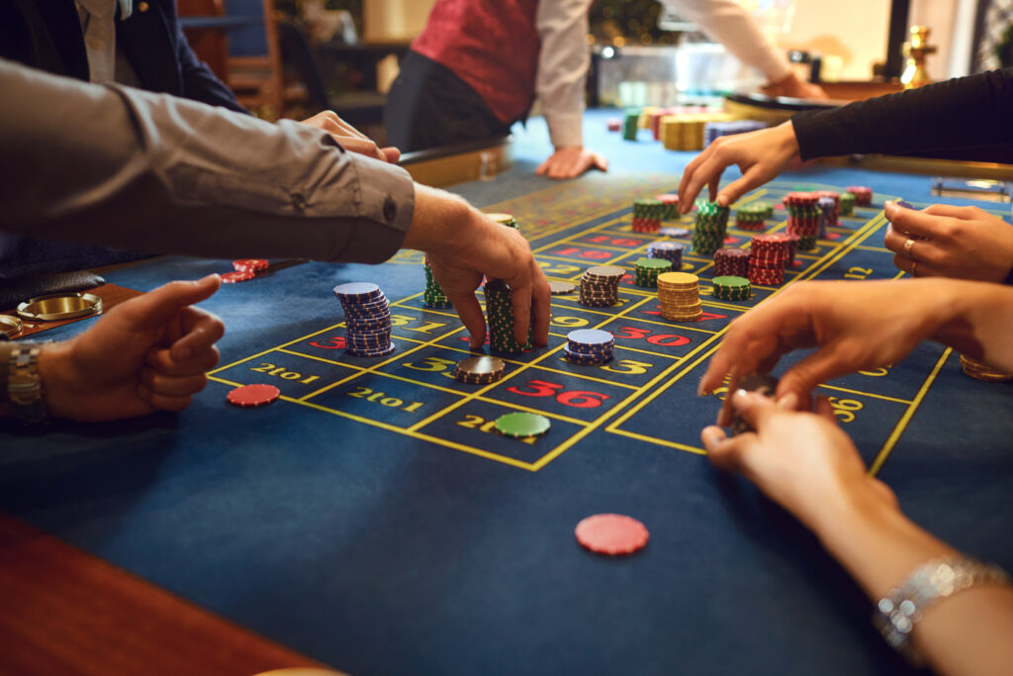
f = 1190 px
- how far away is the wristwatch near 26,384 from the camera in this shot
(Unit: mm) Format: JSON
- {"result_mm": 762}
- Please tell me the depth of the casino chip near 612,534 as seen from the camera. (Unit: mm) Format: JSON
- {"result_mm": 636}
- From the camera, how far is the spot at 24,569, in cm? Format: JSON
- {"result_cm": 62.9}
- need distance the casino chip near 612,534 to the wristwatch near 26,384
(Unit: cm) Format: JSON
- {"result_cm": 39.4}
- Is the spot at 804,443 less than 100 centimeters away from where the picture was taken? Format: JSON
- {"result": true}
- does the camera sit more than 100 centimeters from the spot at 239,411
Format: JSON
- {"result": false}
